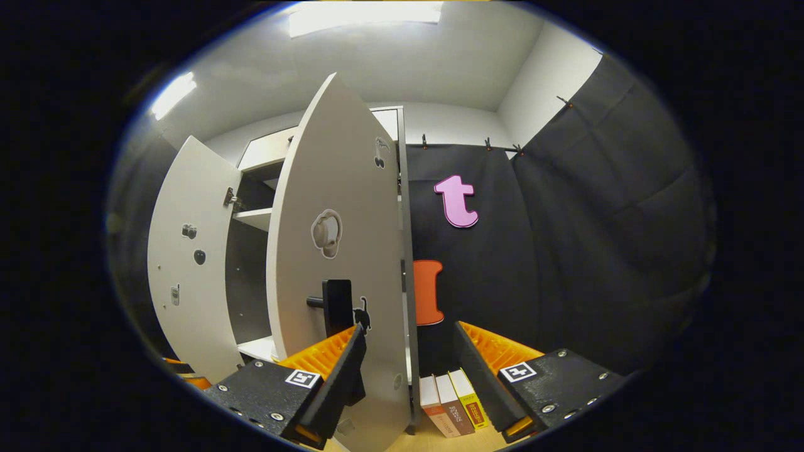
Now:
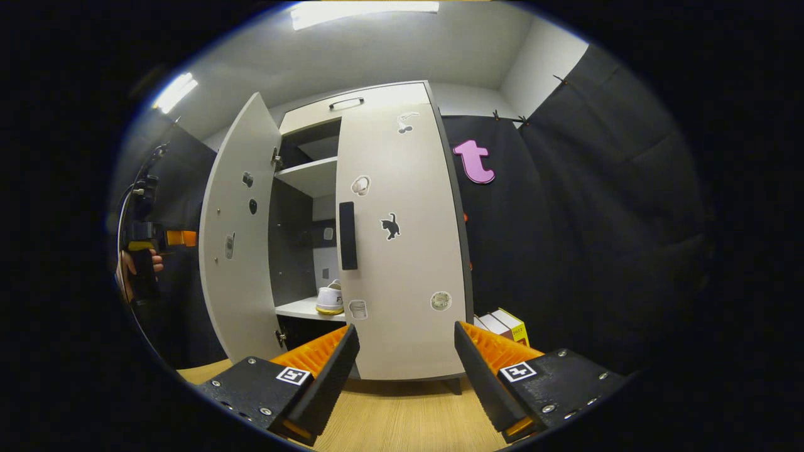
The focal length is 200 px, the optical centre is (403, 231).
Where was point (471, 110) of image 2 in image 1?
[462, 137]
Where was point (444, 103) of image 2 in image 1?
[433, 128]
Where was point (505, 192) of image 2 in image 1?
[488, 238]
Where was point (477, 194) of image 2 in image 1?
[455, 240]
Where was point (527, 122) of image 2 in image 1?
[522, 152]
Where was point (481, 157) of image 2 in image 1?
[465, 196]
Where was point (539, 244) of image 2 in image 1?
[520, 296]
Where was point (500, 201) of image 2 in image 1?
[482, 248]
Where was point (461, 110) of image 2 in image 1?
[451, 137]
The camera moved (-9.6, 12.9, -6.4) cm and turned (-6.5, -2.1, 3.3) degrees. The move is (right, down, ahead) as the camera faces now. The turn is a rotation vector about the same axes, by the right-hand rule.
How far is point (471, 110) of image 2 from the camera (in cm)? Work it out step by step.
Same point in image 1: (462, 137)
Lens distortion: too large to triangulate
Estimated depth ≈ 160.3 cm
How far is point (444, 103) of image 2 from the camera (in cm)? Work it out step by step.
Same point in image 1: (433, 128)
Lens distortion: too large to triangulate
Estimated depth ≈ 164.1 cm
